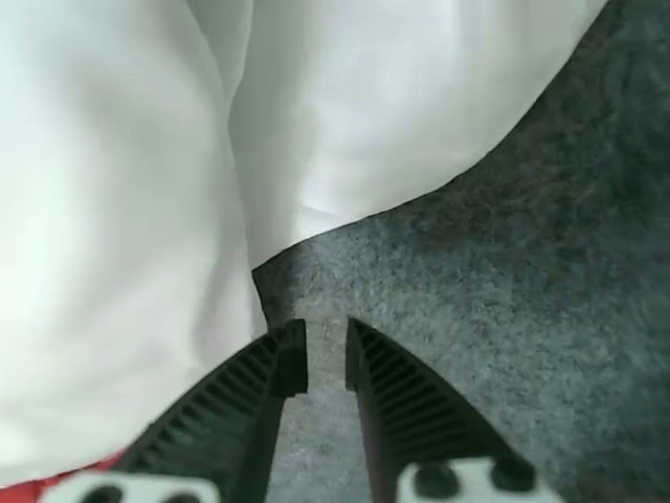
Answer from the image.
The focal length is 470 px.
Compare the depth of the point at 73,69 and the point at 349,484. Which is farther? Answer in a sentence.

Of the point at 73,69 and the point at 349,484, the one with the larger depth is the point at 349,484.

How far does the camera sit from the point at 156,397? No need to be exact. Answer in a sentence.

From where the picture was taken, the point at 156,397 is about 0.14 m away.

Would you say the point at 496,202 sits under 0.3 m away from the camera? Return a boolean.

True

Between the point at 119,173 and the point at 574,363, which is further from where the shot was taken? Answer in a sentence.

In this photo, of the point at 574,363 and the point at 119,173, the more distant one is the point at 574,363.

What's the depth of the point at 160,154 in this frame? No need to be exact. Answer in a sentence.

The point at 160,154 appears at a camera distance of 0.10 m.

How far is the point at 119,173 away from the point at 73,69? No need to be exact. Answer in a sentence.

The vector from the point at 119,173 to the point at 73,69 has a length of 0.02 m.

